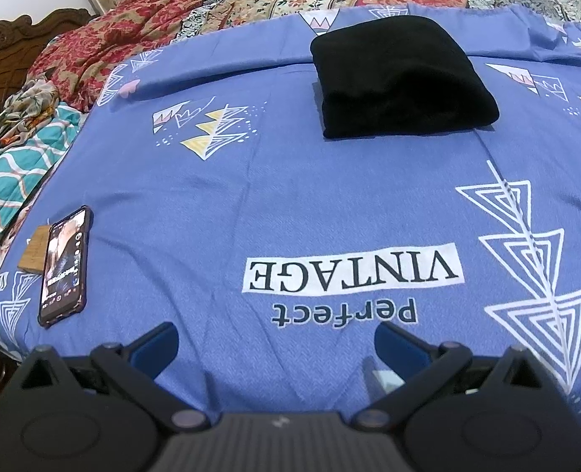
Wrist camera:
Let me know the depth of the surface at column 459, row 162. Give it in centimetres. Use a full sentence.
The surface at column 459, row 162 is at a depth of 26.2 centimetres.

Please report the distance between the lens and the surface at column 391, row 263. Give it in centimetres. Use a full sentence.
Seen from the camera, the surface at column 391, row 263 lies at a depth of 21.7 centimetres.

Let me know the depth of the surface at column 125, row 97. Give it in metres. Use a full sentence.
From the viewpoint of this photo, the surface at column 125, row 97 is 0.582 metres away.

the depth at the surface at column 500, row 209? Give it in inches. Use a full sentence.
The distance from the camera to the surface at column 500, row 209 is 8.6 inches.

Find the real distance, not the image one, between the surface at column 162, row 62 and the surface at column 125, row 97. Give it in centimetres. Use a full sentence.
Between the surface at column 162, row 62 and the surface at column 125, row 97, the distance is 11.3 centimetres.

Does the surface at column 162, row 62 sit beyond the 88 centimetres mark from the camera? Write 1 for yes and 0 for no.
0

